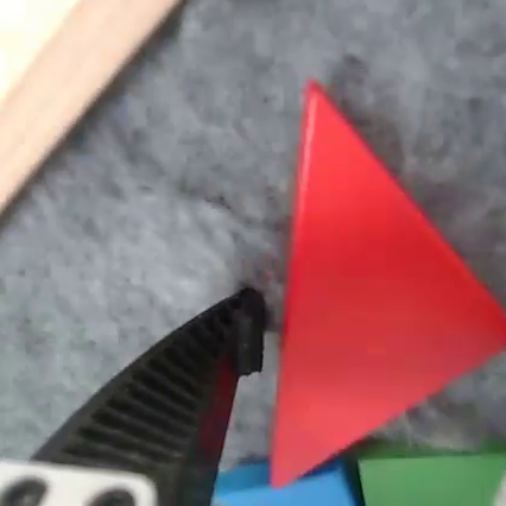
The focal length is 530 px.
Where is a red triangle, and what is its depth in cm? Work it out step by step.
Position in the image: (377, 293)
Endpoints: (287, 283), (496, 302)
Span in pixels = sqrt((496 - 287)**2 + (302 - 283)**2) = 210 px
True span ~ 4.2 cm
Distance = focal length * true span / span in pixels = 530 * 4.2 / 210 = 10.6 cm
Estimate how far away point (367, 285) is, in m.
0.11
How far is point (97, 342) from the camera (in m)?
0.12
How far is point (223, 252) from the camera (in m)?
0.11
